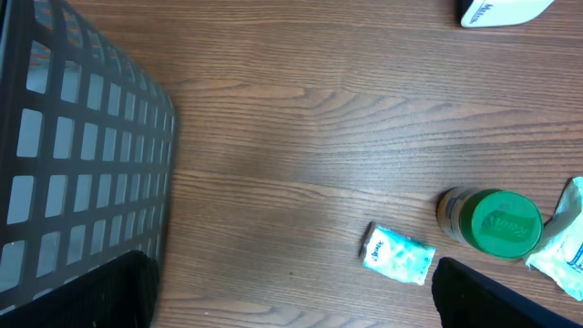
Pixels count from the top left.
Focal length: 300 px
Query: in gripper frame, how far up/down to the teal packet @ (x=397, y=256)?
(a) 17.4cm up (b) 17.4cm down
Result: b
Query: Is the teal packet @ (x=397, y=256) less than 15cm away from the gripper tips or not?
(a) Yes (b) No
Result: b
